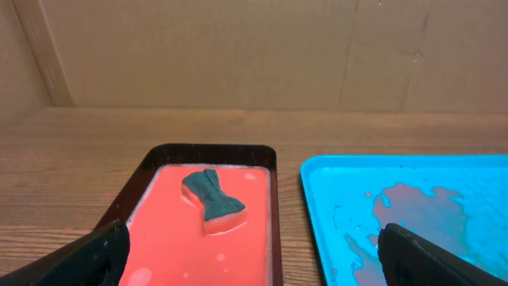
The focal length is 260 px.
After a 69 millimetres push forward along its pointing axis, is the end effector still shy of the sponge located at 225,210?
Yes
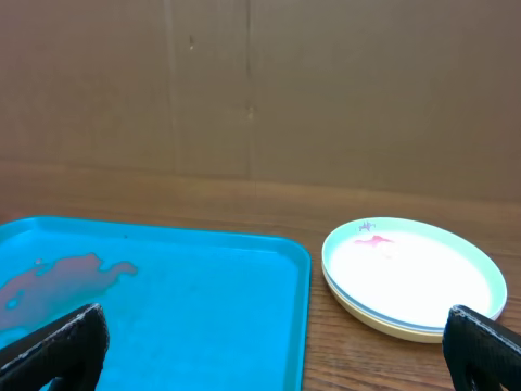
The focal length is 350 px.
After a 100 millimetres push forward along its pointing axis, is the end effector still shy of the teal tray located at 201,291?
Yes
